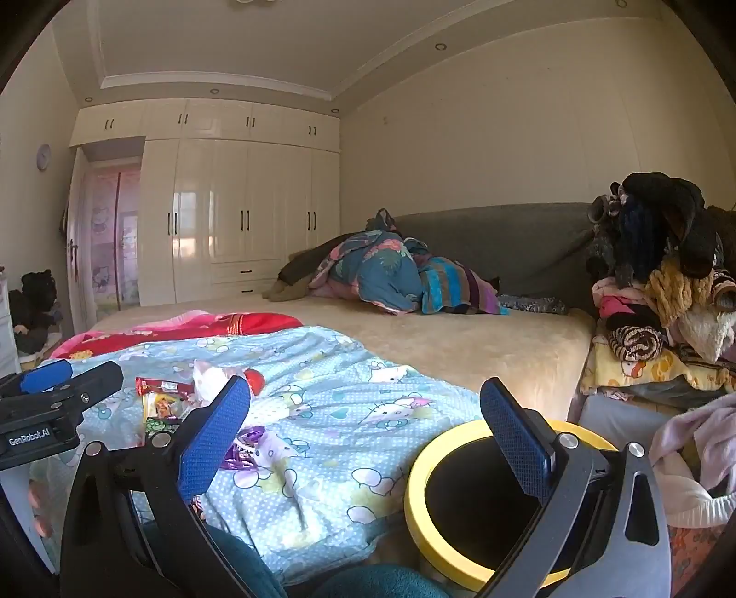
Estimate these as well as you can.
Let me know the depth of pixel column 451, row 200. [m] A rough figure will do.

I'd say 2.10 metres.

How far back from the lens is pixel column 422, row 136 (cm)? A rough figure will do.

The camera is 224 centimetres from pixel column 422, row 136.

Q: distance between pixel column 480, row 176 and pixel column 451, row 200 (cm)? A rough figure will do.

Somewhere around 33 centimetres.

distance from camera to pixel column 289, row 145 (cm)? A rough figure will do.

Roughly 287 centimetres.

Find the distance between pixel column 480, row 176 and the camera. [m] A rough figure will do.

Close to 1.85 metres.

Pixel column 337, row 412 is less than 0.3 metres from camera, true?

no

